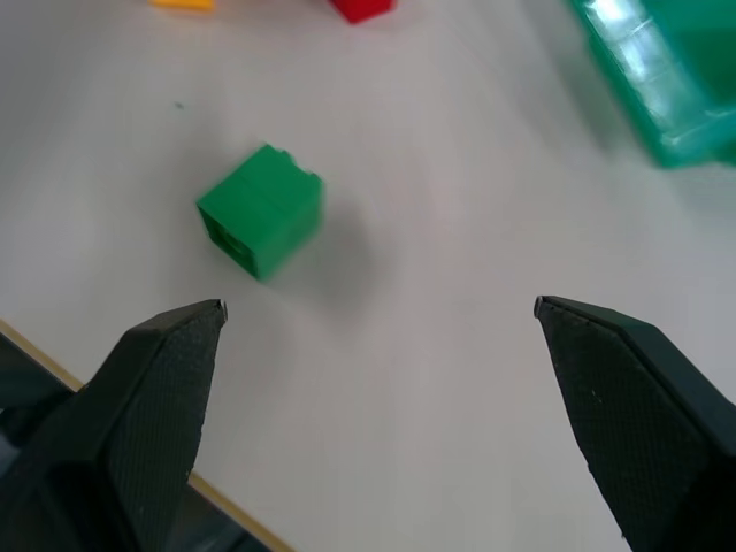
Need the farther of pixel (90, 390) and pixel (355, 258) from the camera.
pixel (355, 258)

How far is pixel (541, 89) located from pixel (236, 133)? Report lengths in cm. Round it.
16 cm

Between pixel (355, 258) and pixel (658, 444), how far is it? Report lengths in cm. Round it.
14 cm

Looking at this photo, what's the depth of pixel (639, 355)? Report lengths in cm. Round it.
7 cm

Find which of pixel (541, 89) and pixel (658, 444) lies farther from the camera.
pixel (541, 89)

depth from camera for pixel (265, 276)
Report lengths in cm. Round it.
18 cm

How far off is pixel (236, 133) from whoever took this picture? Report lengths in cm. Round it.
21 cm

